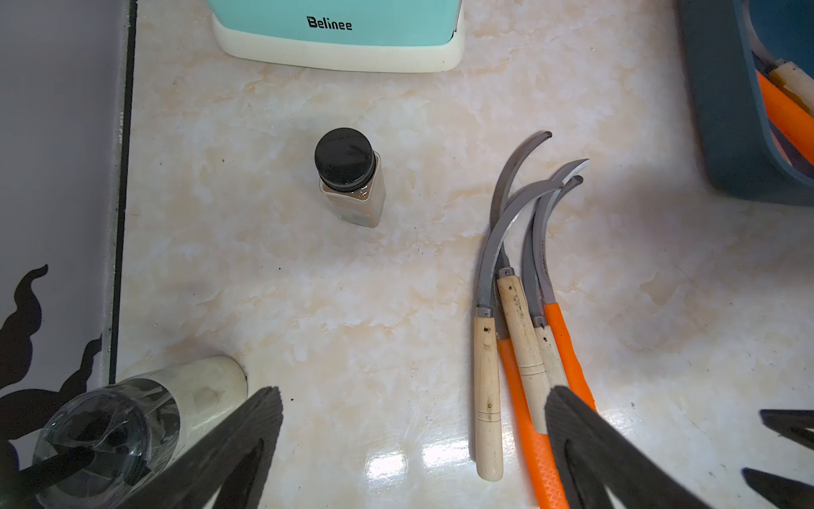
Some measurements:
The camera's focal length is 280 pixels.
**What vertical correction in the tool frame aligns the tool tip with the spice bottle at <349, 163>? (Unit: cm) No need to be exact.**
up: 4 cm

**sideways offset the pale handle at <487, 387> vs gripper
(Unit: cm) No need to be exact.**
right: 7 cm

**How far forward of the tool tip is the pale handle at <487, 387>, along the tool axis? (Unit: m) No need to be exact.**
approximately 0.11 m

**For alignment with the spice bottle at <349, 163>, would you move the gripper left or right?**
left

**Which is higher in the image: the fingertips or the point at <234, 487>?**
the fingertips

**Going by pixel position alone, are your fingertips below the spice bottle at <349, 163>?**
yes

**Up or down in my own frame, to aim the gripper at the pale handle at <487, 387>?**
down

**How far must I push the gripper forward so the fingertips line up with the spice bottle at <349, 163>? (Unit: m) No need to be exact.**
approximately 0.14 m

